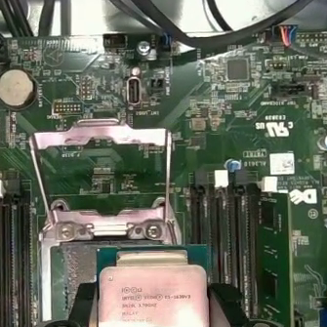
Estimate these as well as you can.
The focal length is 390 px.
### From where this photo was taken, how far away is the round coin battery at <15, 89> in m? No need to be exact. Number only.
0.21

